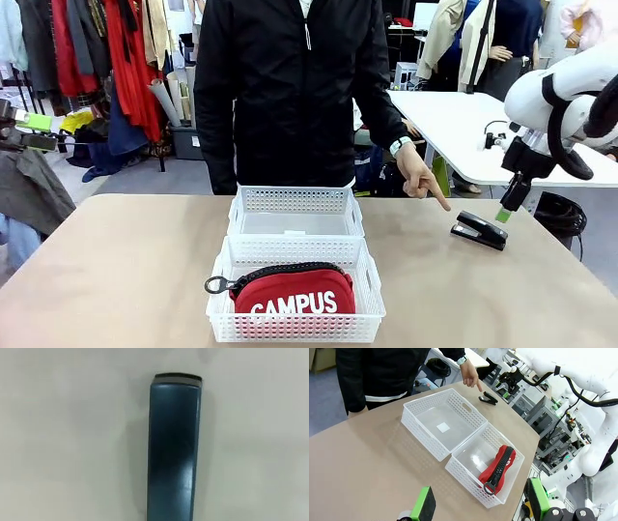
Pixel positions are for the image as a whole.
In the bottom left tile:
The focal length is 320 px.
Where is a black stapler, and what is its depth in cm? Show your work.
Pixel: (173, 473)
Edges: (148, 461), (197, 464)
Span in pixels = sqrt((197 - 148)^2 + (464 - 461)^2) = 49 px
True span ≈ 2.8 cm
Distance from the camera = focal length * true span / span in pixels = 320 * 2.8 / 49 = 18.3 cm
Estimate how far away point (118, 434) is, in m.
0.229
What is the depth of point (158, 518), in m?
0.194
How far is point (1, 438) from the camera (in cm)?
23.4
